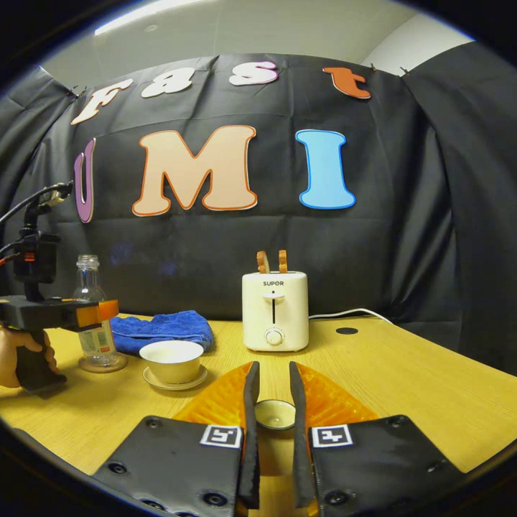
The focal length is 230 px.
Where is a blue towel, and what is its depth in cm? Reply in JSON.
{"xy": [182, 325], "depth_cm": 46.3}
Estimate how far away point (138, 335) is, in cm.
39.2
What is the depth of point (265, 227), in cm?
64.0
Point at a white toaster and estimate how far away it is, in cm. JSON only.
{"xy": [274, 291], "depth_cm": 41.1}
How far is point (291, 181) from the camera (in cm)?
63.2
